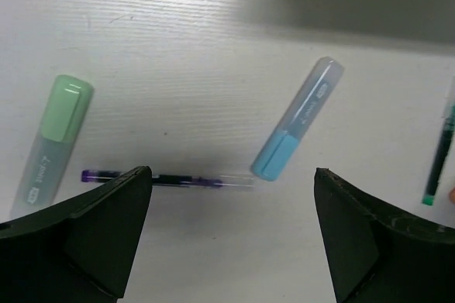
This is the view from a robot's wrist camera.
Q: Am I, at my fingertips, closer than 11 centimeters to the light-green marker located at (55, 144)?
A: No
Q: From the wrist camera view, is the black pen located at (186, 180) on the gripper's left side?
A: Yes
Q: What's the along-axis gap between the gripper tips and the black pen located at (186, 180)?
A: About 5.5 centimeters along the axis.
